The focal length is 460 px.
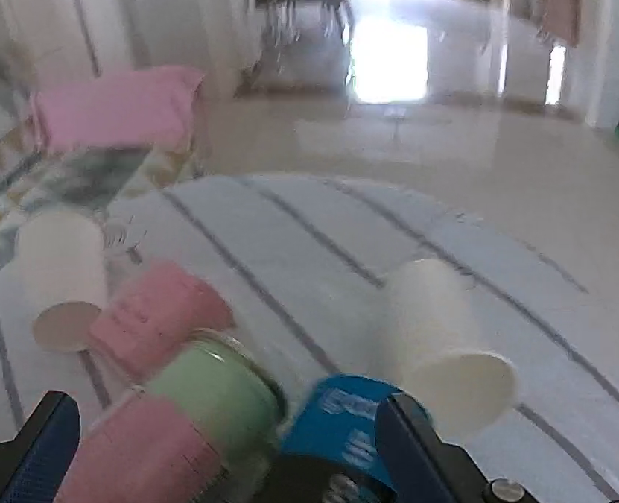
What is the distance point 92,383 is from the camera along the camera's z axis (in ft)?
0.855

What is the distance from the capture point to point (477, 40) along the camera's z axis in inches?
142.14

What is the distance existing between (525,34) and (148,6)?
343.8cm

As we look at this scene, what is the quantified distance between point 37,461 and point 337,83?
10.000 feet

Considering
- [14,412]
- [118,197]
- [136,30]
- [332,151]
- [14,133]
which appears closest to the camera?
[14,412]

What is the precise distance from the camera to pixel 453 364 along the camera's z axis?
0.194 metres

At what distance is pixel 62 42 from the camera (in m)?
2.203

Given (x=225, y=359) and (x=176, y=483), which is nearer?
(x=176, y=483)

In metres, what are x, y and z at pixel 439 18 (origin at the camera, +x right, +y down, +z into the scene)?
(1.377, -2.308, 4.055)

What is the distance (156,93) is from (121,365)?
121.8 centimetres

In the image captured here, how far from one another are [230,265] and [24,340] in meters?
0.168

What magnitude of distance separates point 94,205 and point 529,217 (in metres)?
1.521

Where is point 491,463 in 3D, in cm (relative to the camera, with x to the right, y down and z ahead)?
(10.1, 10.8, 21.3)

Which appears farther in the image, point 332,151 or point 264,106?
point 264,106

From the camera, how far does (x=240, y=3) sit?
2677 mm

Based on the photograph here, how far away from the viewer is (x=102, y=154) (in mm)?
1282

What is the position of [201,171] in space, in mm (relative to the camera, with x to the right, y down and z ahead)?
(-337, -259, 1419)

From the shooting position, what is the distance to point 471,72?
3025 mm

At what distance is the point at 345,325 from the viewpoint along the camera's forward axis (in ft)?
0.967

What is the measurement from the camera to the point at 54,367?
0.269 meters

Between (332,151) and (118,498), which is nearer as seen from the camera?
(118,498)

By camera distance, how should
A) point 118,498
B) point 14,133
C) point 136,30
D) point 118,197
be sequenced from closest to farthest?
point 118,498
point 118,197
point 14,133
point 136,30

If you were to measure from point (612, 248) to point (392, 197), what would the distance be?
153.2 cm
